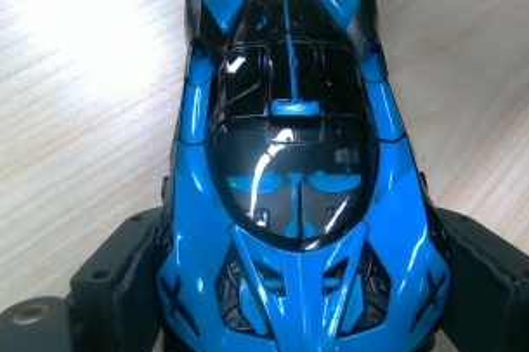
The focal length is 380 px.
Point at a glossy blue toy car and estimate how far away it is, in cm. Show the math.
Location: (304, 276)
Edges: (163, 206), (431, 206)
Size in the image = 431 - 163 = 268 px
Actual size ≈ 5.6 cm
Depth = focal length × actual size / size in the image = 380 × 5.6 / 268 = 7.9 cm
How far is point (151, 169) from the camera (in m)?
0.12
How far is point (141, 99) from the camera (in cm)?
14.1
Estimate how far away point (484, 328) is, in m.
0.07
